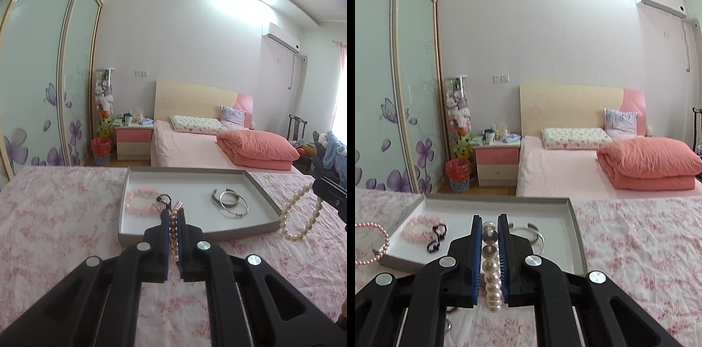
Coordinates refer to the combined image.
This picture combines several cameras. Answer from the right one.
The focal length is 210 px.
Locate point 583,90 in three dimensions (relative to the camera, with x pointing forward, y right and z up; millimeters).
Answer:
(2057, 617, 878)

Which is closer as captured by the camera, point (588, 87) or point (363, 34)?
point (363, 34)

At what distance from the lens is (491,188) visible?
2.09 metres

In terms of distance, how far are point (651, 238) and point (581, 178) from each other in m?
0.98

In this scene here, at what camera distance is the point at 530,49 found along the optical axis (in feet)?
6.38

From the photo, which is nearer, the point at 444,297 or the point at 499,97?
the point at 444,297

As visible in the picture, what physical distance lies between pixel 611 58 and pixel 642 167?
5.147ft

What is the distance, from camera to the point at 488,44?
1912 millimetres

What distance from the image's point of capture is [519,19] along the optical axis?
1.81 meters

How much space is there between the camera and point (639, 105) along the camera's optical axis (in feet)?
6.81

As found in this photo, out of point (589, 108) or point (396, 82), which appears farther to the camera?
point (589, 108)

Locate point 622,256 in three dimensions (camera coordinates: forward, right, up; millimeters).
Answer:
(304, 163, -136)

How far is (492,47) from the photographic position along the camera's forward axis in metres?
1.93

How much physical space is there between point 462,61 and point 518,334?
239.0cm

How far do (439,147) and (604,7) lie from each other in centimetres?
256.2

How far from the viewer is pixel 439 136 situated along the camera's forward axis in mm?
2100

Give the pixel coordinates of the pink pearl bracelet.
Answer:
[362,244]

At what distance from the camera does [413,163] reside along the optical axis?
154.8 cm
